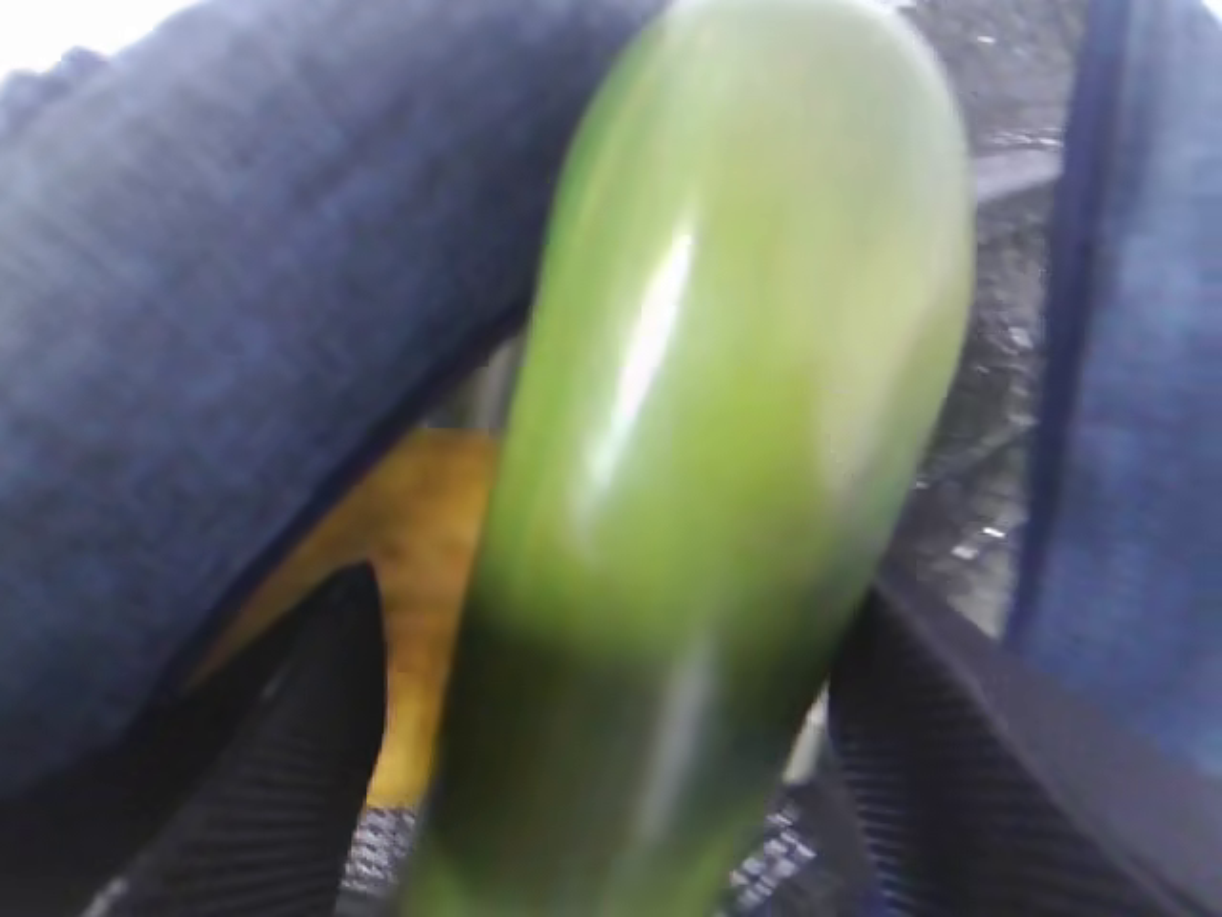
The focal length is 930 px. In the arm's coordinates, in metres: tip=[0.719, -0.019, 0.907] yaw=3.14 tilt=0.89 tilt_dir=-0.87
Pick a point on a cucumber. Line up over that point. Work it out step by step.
Cucumber: pixel (728, 438)
Going straight down, the gripper lands at: (606, 620)
Error right in the picture ~ 0.036 m
Error up in the picture ~ 0.015 m
Picture right, in the arm's axes = (cos(yaw), sin(yaw)) = (cos(3.14), sin(3.14)) = (-1.000, 0.002)
Picture up, in the arm's axes = (-sin(yaw), cos(yaw)) = (-0.002, -1.000)
Move = error right * picture right + error up * picture up = 0.036 * (-1.000, 0.002) + 0.015 * (-0.002, -1.000) = (-0.036, -0.015) m
New position = tip + move = (0.719, -0.019) + (-0.036, -0.015) = (0.683, -0.034) m
Distance to move = sqrt((-0.036)**2 + (-0.015)**2) = 0.039 m
Lined up to begin with (within 0.02 m)? 0.039 >= 0.02, so no
